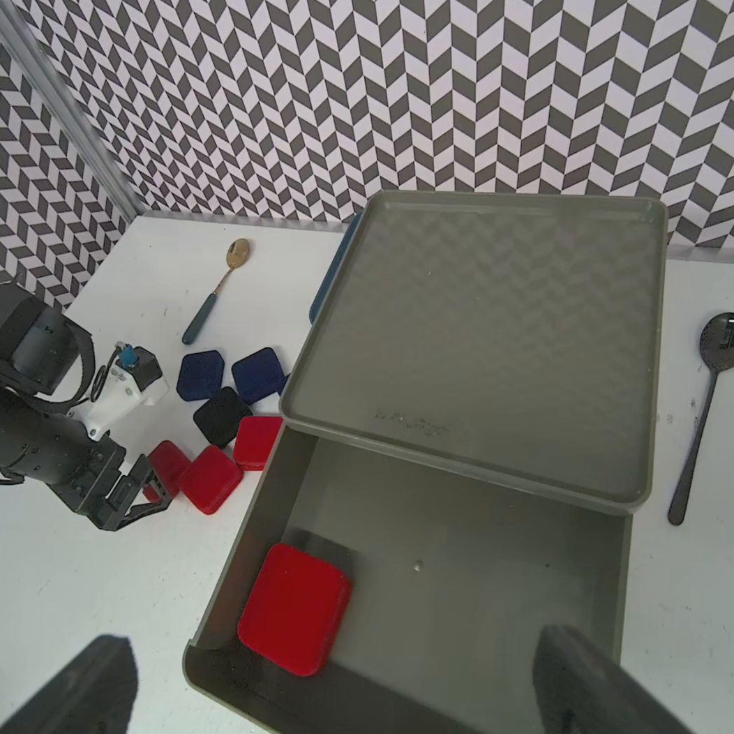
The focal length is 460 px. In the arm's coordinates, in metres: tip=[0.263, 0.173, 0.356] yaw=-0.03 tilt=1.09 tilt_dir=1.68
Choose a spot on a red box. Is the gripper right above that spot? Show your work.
Red box: at (299, 594)
Spot straight below the gripper: (406, 702)
Offset right in the image ≈ -0.053 m
Offset up in the image ≈ 0.048 m
Image right, in the arm's axes = (cos(yaw), sin(yaw)) = (cos(-0.03), sin(-0.03)) = (1.000, -0.030)
Image up, in the arm's axes = (-sin(yaw), cos(yaw)) = (0.030, 1.000)
Move = offset right · image right + offset up · image up = -0.053 · (1.000, -0.030) + 0.048 · (0.030, 1.000) = (-0.052, 0.050) m
Goal = tip + move = (0.263, 0.173) + (-0.052, 0.050) = (0.211, 0.223) m
Distance to move = √((-0.052)² + 0.050²) = 0.072 m
Lined up (within 0.02 m)? 0.072 ≥ 0.02, so no
